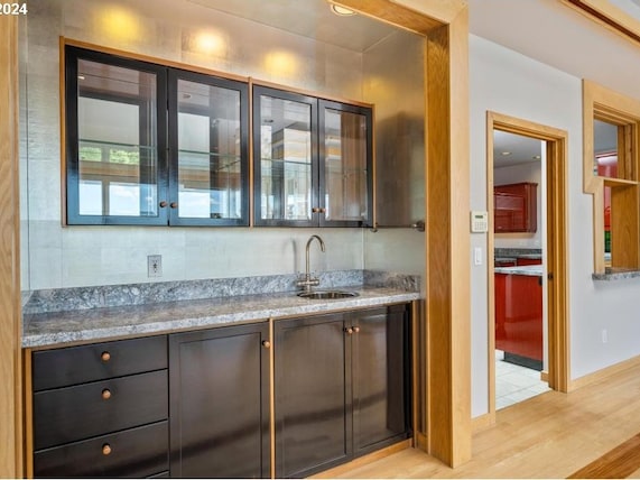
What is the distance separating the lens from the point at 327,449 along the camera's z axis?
215 cm

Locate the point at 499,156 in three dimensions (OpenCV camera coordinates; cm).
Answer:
(265, -123, 576)

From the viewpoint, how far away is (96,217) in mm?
1993

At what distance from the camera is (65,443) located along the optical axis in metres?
1.58

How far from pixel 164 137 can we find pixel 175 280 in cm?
80

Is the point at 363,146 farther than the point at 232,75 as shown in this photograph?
Yes

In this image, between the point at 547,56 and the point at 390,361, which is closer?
the point at 390,361

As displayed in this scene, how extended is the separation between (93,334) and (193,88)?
1.38 meters

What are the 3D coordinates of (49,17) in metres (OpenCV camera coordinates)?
(-1.35, -1.11, 2.03)

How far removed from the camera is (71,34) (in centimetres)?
208

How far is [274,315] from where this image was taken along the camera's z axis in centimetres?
199

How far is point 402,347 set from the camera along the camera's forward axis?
2423 mm

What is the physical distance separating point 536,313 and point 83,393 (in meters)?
3.78

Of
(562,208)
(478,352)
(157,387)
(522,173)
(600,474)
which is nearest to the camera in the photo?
(157,387)

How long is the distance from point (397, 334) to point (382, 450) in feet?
2.22

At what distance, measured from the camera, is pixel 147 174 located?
6.96 feet

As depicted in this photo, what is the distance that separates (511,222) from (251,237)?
17.3 feet

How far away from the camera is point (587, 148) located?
11.0 feet

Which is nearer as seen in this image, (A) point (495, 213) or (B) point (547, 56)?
(B) point (547, 56)

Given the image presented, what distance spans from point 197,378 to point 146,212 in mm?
895

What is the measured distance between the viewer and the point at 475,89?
2.67m

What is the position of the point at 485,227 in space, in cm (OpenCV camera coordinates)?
(111, -9, 262)

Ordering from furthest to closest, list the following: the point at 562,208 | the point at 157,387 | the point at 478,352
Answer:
the point at 562,208 > the point at 478,352 > the point at 157,387
